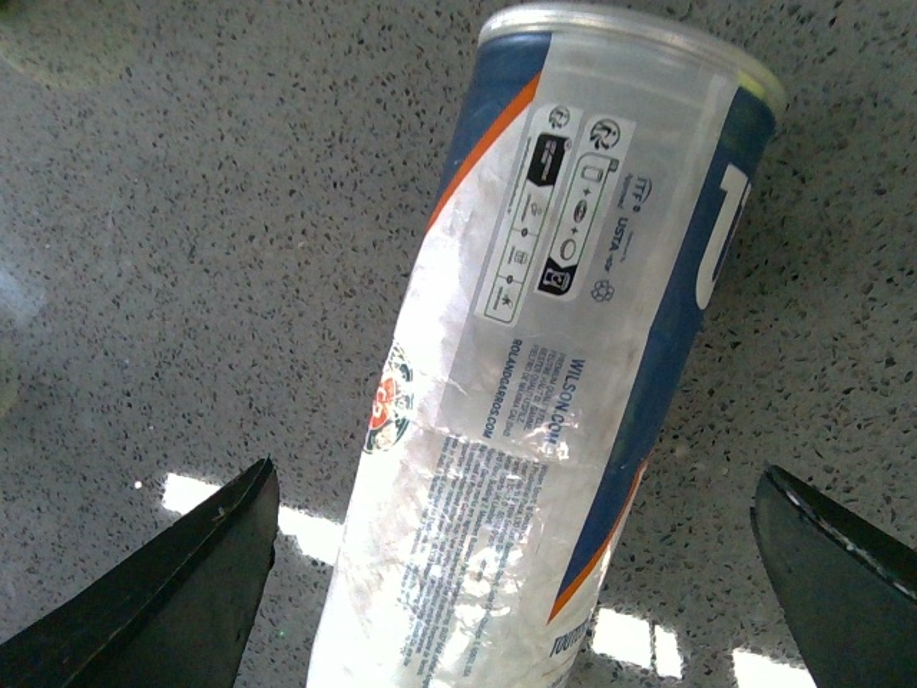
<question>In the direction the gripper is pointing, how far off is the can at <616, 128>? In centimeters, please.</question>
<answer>3.6cm.</answer>
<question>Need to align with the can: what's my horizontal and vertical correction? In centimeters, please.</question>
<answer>Right 2.1cm, up 5.3cm.</answer>
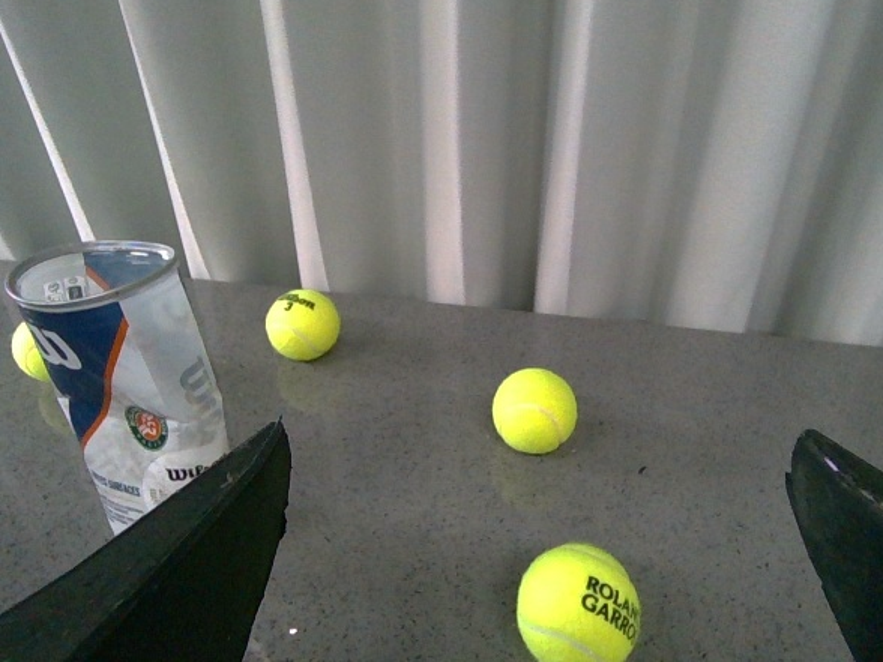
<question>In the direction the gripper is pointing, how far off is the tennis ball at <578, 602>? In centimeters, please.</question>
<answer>11.0cm.</answer>
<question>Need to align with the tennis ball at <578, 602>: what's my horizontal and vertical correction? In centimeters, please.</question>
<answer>Right 4.1cm, down 20.9cm.</answer>
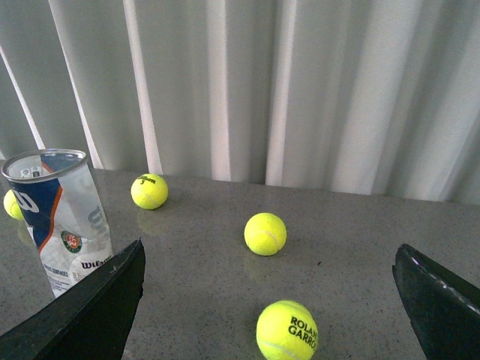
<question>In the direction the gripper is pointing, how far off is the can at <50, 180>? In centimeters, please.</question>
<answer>13.7cm.</answer>
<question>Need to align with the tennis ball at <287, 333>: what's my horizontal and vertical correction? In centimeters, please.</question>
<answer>Right 3.9cm, down 21.0cm.</answer>
